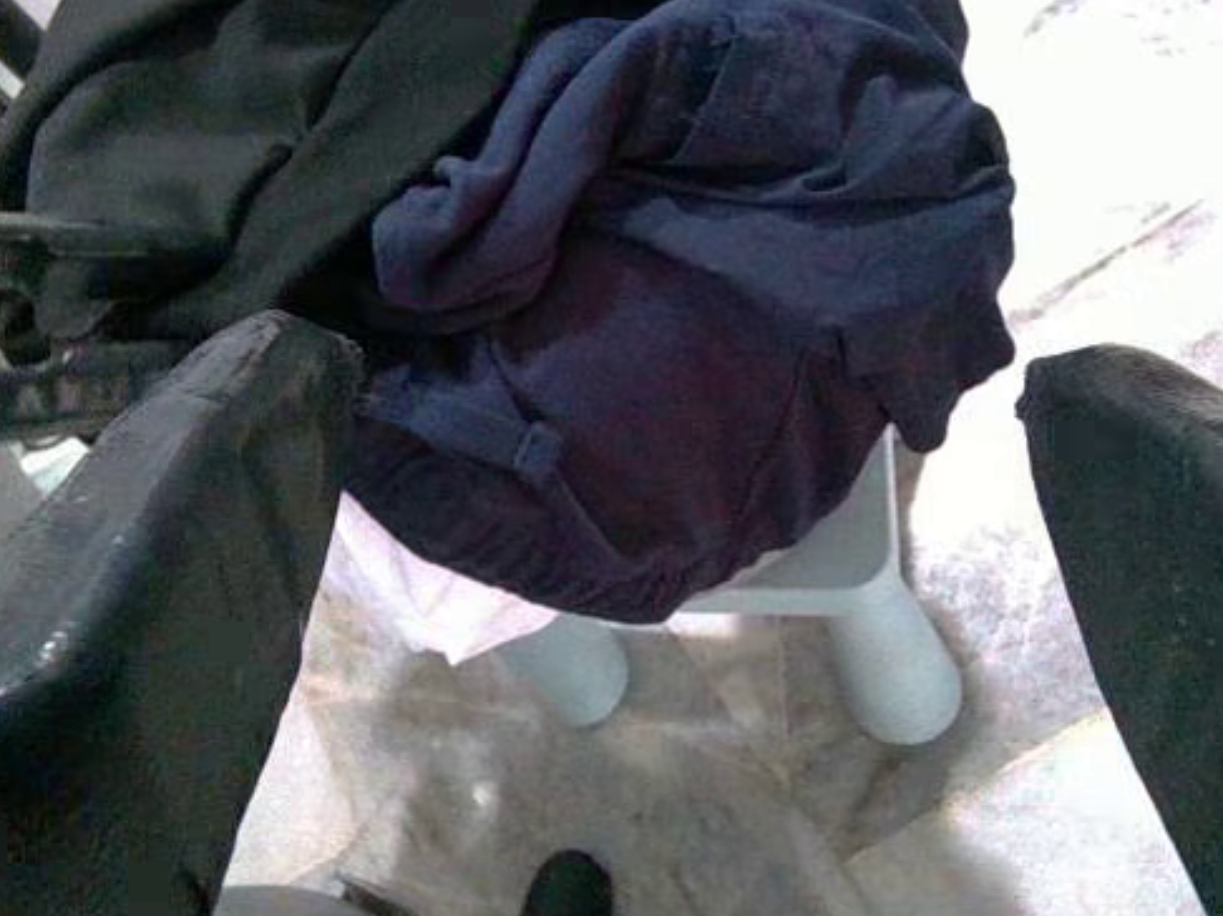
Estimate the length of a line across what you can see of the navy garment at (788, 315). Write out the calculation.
True size ≈ 17.8 cm
Endpoints: (512, 90), (941, 441)
Size in the image = √((941 - 512)² + (441 - 90)²) = 554 px
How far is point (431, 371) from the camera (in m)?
0.287
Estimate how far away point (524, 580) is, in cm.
31.5
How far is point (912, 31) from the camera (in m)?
0.326
